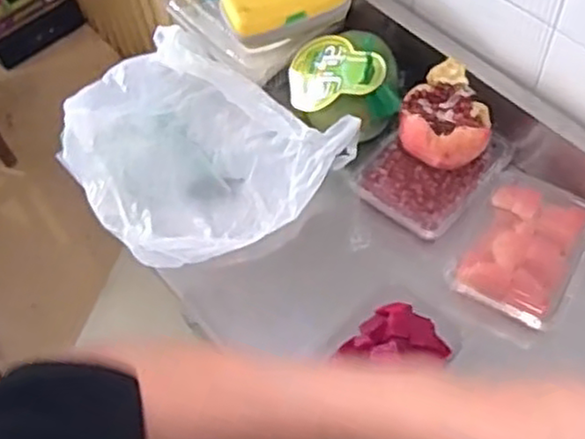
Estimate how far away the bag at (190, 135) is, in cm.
89.9
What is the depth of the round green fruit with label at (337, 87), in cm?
86.6
